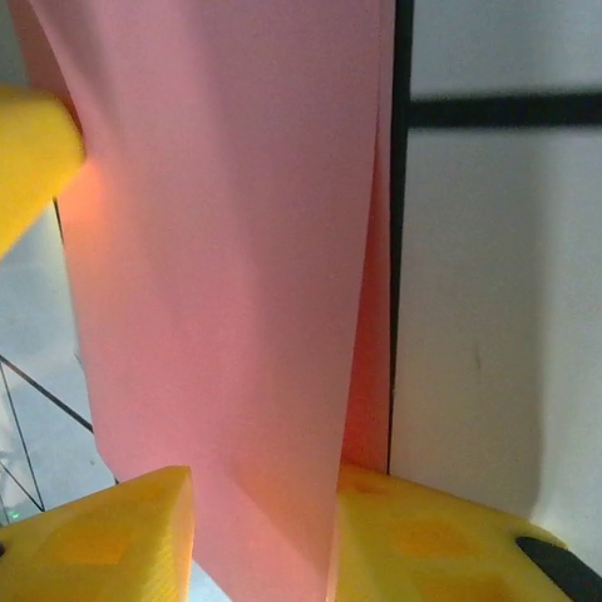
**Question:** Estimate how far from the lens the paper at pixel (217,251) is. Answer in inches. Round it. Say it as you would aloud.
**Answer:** Four inches

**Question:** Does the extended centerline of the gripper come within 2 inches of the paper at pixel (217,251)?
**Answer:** Yes

